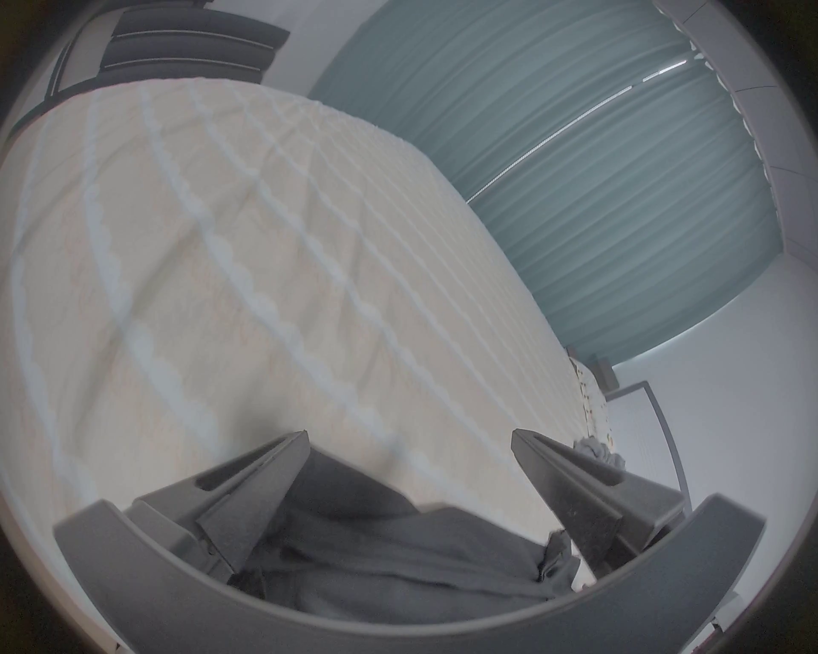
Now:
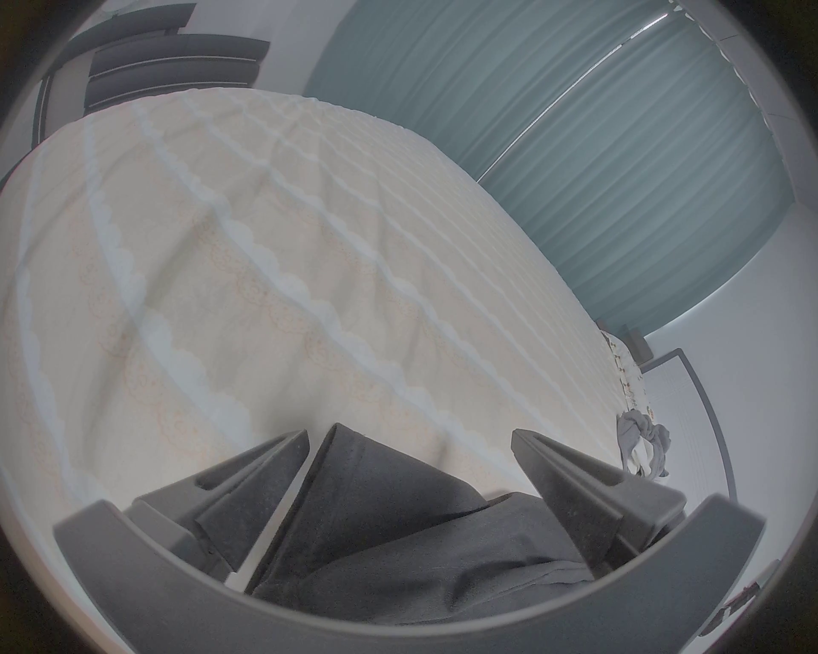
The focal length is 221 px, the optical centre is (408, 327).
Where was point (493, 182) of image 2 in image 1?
[483, 204]
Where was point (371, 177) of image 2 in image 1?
[357, 195]
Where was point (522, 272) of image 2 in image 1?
[494, 298]
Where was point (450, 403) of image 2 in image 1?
[398, 423]
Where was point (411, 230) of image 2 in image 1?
[386, 253]
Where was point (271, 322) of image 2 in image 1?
[242, 339]
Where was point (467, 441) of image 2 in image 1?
[410, 459]
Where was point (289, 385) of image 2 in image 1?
[253, 397]
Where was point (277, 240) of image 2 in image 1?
[255, 259]
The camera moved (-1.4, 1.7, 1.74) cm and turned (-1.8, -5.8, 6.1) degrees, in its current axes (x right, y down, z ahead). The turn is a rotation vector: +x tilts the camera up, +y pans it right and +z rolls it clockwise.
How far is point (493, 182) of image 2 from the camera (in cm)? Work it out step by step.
Match in image 1: (483, 204)
Lens distortion: too large to triangulate
Depth ≈ 114.8 cm
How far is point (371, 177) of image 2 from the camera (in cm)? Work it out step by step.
Match in image 1: (357, 195)
Lens distortion: too large to triangulate
Depth ≈ 27.6 cm
